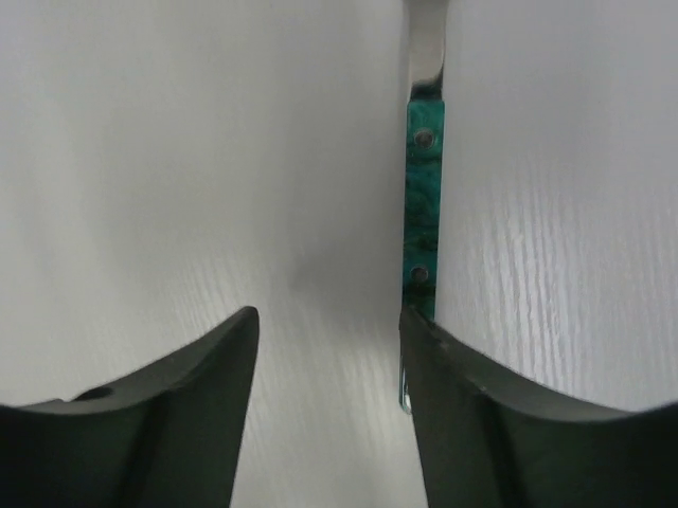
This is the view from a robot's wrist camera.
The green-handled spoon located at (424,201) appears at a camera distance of 14.7 centimetres.
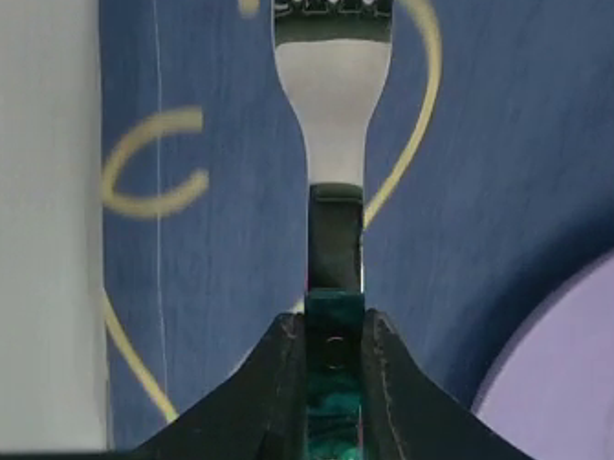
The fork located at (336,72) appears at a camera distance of 13.2 centimetres.
